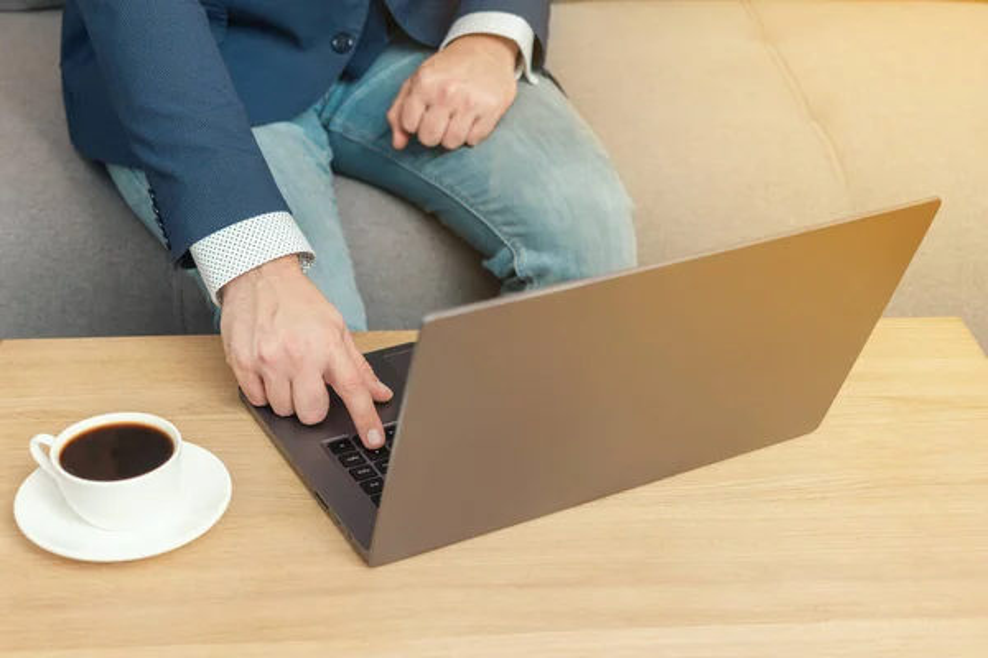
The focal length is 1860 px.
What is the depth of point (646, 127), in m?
1.98
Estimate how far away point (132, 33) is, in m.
1.43
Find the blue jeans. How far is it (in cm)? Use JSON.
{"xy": [470, 191], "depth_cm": 171.4}
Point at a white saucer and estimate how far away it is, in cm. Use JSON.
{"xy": [125, 545], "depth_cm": 116.7}
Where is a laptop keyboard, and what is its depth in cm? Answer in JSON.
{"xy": [364, 461], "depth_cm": 127.0}
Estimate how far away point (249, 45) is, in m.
1.71
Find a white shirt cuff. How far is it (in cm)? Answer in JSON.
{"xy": [249, 249], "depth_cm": 136.3}
